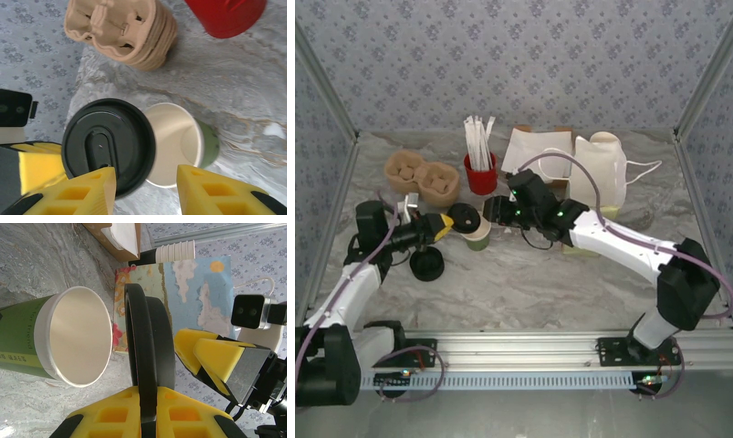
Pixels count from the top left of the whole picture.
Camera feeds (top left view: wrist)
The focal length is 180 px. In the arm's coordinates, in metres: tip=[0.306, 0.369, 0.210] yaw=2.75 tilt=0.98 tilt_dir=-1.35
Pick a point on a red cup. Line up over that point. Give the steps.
Red cup: pixel (224, 16)
Going straight down, the gripper lands at: (238, 165)
Error right in the image: about 0.028 m (measured in the arm's xy plane; from this camera angle, the point appears left of the landing spot)
Error up in the image: about 0.184 m
Image right, in the arm's axes = (cos(yaw), sin(yaw)) = (cos(2.75), sin(2.75)) = (-0.924, 0.382)
Image up, in the arm's axes = (-sin(yaw), cos(yaw)) = (-0.382, -0.924)
Move = error right * image right + error up * image up = 0.028 * (-0.924, 0.382) + 0.184 * (-0.382, -0.924) = (-0.096, -0.159) m
Target = tip + move = (0.306, 0.369) + (-0.096, -0.159) = (0.210, 0.210) m
Distance to move = sqrt((-0.096)^2 + (-0.159)^2) = 0.186 m
Lined up before the move (within 0.02 m)? 0.186 >= 0.02, so no
